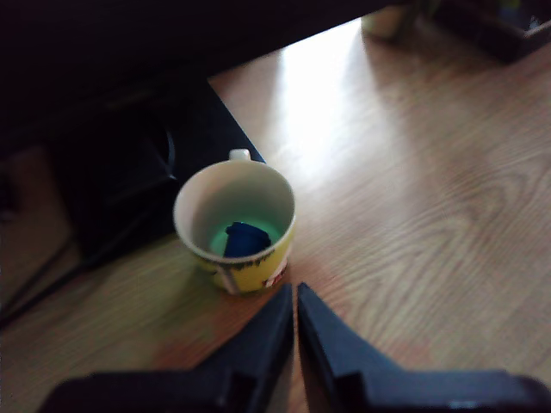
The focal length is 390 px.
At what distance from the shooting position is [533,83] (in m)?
0.423

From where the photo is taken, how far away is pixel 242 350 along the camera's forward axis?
0.288 ft

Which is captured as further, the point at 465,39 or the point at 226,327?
the point at 465,39

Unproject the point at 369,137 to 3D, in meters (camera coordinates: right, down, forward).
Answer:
(0.095, -0.070, 0.391)

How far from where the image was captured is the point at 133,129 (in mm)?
373

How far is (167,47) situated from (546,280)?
0.326 m

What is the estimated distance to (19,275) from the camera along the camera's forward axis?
32.4cm

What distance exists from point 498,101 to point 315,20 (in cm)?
23.4

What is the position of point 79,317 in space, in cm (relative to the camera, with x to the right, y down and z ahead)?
(-15.0, 8.5, 30.3)

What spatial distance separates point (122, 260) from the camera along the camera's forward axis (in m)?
0.328

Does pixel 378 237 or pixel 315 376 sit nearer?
pixel 315 376

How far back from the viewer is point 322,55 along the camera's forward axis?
18.31 inches

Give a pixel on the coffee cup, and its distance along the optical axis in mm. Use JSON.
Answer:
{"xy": [234, 224], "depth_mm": 304}

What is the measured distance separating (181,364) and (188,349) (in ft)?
0.036

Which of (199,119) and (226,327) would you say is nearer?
(226,327)

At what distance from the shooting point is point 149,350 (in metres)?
0.287

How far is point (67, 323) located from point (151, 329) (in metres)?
0.065

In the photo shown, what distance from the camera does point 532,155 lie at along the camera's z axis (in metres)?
0.370
